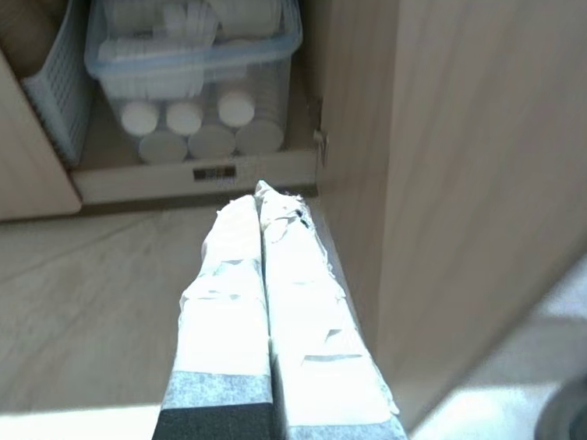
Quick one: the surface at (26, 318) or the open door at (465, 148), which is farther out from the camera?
The surface at (26, 318).

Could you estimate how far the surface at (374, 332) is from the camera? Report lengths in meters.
0.644 meters.

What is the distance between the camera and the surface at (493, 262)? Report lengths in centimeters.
34.6 centimeters.

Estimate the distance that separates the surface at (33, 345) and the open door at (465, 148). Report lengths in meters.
0.707 meters.

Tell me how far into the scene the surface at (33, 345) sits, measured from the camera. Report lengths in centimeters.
75.1 centimeters.

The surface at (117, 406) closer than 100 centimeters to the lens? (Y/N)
Y.

